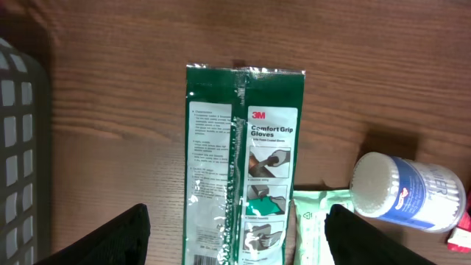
Along where the gripper points, the separation between its tips and the can at 408,191 is 12.2 centimeters.
The separation between the fingertips and the packet at 244,100 measures 20.0 centimeters.
Measured sideways from the fingers, the position of the can at 408,191 is 17.6 centimeters right.
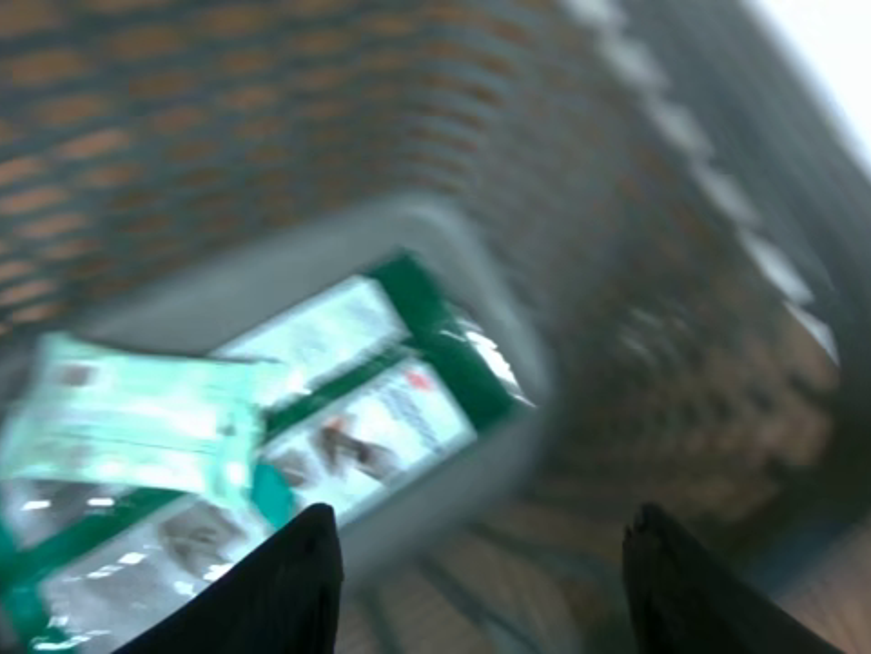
Along where the gripper points, the separation between its tips and the teal packet at 97,569 is 15.5 centimeters.
Measured sideways from the fingers, the position of the teal packet at 97,569 is 20.8 centimeters left.
